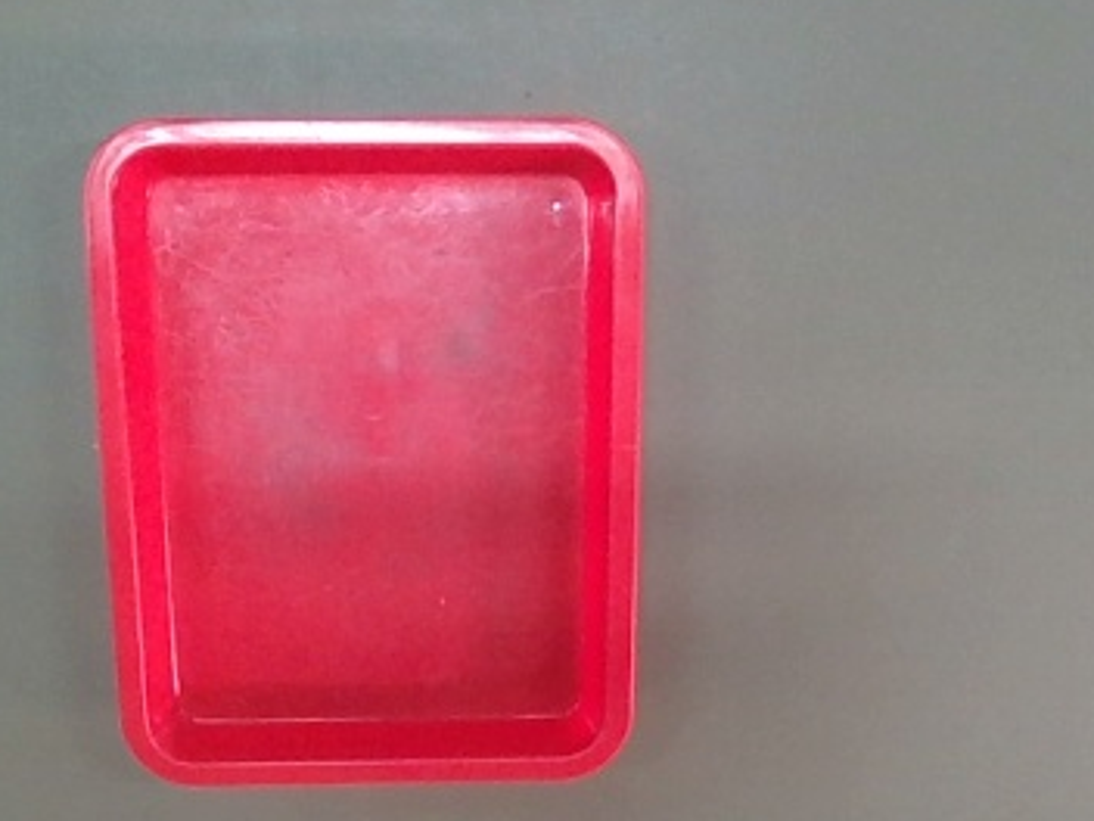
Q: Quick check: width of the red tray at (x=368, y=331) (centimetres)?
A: I'd put it at 26.2 centimetres.
